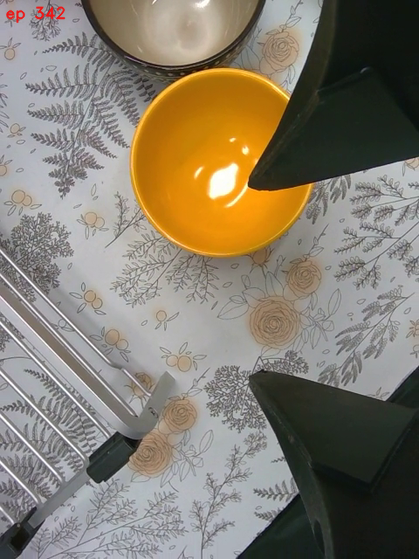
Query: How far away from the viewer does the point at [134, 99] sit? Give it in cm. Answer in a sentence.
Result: It's about 25.9 centimetres away.
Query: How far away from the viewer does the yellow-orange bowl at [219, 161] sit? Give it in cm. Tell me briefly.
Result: Close to 24.8 centimetres.
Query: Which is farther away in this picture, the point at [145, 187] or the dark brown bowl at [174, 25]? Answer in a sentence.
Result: The dark brown bowl at [174, 25] is the more distant one.
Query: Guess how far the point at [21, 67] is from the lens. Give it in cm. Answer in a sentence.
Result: The point at [21, 67] sits about 26.0 centimetres away.
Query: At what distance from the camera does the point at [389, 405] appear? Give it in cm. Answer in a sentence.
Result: It's roughly 11.1 centimetres from the lens.
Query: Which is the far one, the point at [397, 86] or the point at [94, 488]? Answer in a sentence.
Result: The point at [94, 488] is farther.
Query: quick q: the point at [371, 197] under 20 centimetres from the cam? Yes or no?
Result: No.
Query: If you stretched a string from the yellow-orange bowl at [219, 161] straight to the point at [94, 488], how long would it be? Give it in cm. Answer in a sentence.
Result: My estimate is 27.9 centimetres.
